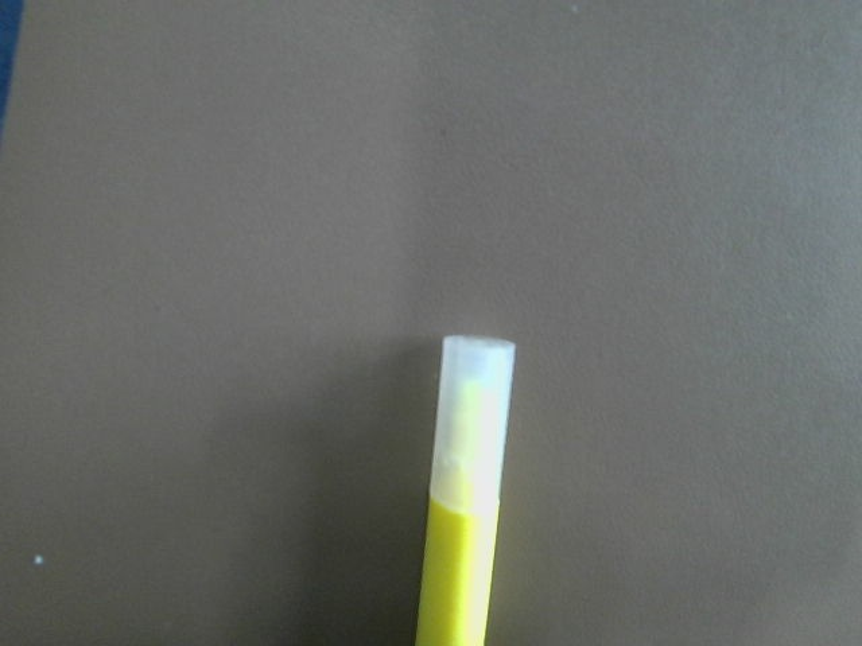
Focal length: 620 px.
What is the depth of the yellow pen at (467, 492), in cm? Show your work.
Physical span ≈ 1.5 cm
Edges: (430, 489), (498, 495)
Span in pixels = √((498 - 430)² + (495 - 489)²) = 68 px
Depth = focal length × physical span / span in pixels = 620 × 1.5 / 68 = 13.7 cm
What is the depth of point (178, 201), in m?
0.134
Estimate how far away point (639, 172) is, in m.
0.137
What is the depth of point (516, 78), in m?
0.134
